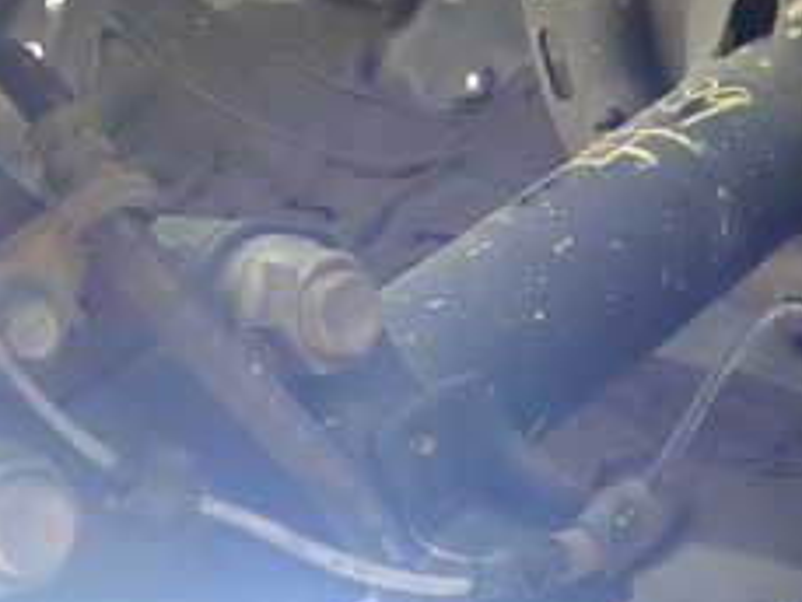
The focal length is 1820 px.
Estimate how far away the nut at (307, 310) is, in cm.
36.7
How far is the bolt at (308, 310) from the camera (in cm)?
36.7
